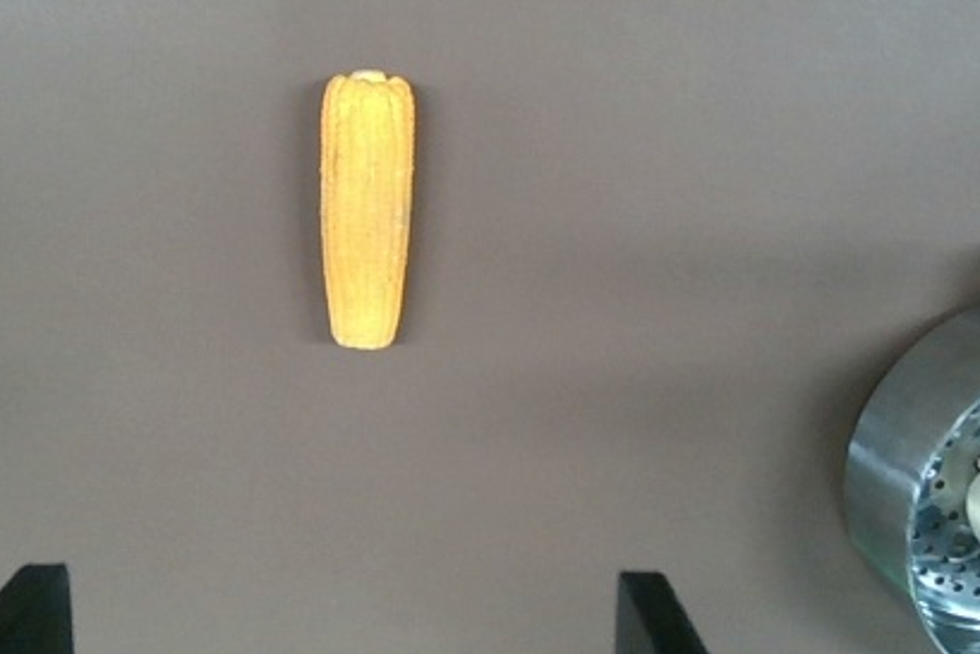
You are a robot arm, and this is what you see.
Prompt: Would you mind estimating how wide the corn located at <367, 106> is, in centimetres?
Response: 4.7 centimetres or so.

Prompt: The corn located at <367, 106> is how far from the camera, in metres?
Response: Close to 0.491 metres.

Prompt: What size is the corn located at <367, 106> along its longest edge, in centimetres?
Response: around 15.6 centimetres

